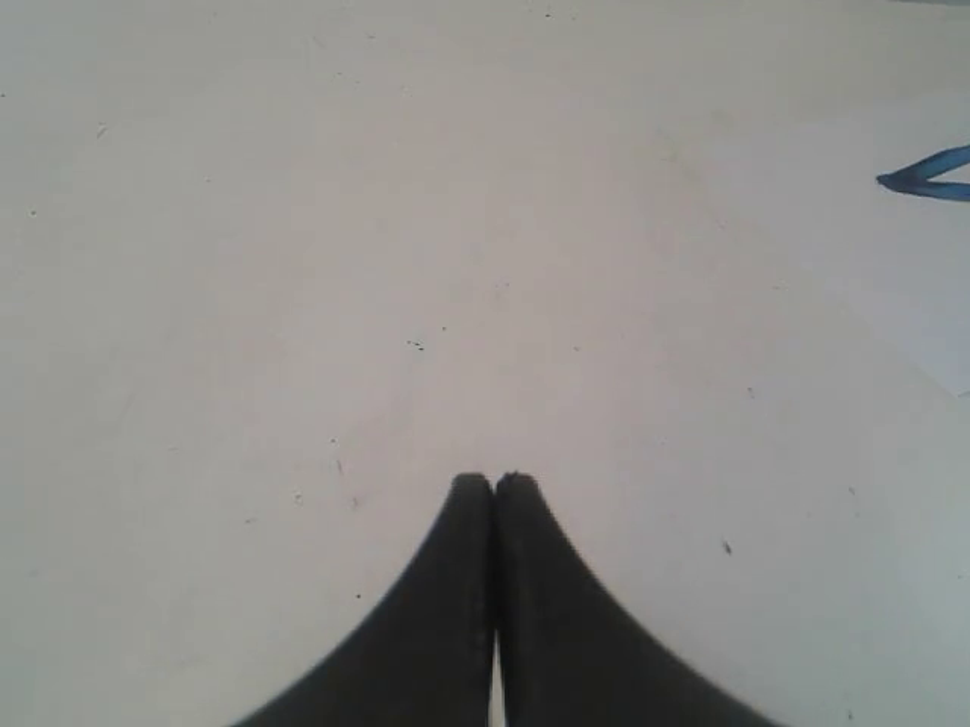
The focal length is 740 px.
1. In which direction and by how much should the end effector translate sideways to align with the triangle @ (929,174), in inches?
10.2 inches to the right
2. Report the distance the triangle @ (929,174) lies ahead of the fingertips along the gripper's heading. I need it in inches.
13.4 inches
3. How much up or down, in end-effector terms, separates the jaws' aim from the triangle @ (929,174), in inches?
0.1 inches up
